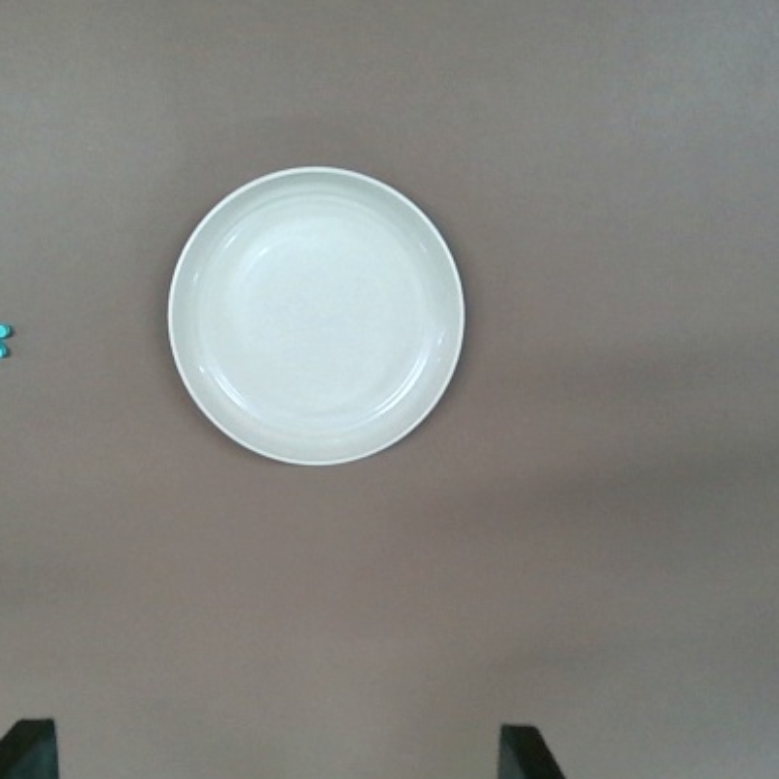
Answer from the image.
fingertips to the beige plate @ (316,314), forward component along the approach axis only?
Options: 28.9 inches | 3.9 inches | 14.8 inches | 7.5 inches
14.8 inches
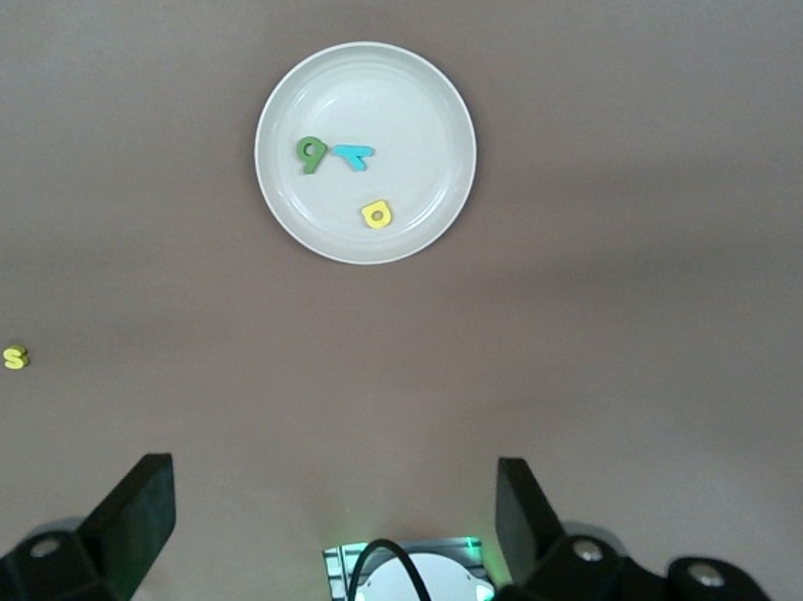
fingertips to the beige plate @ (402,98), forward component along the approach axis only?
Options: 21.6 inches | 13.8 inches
13.8 inches
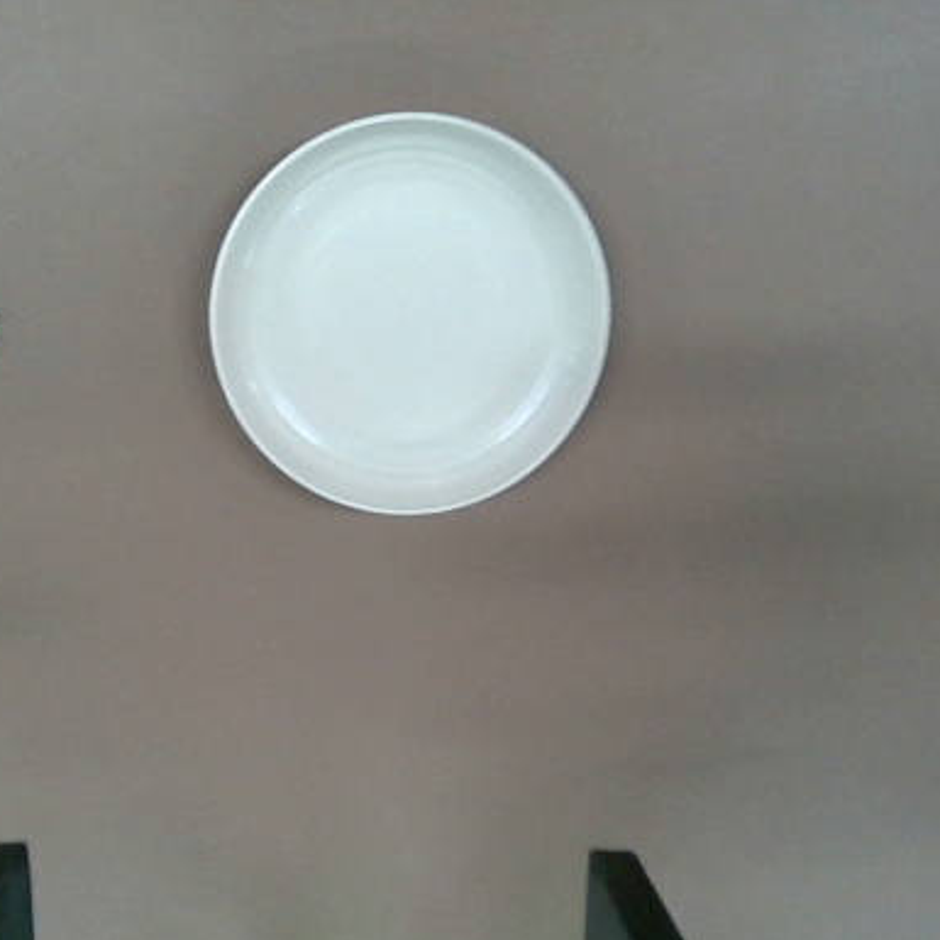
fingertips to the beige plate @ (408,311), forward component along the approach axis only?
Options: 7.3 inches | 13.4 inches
13.4 inches
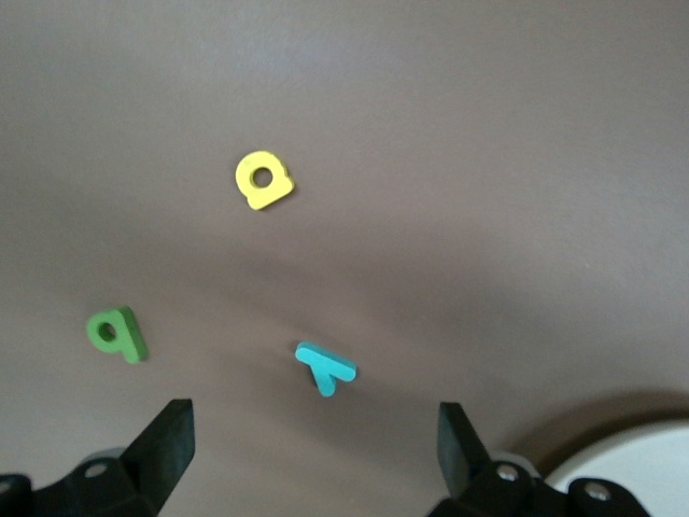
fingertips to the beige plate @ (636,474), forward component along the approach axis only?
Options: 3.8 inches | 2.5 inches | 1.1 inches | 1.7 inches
2.5 inches
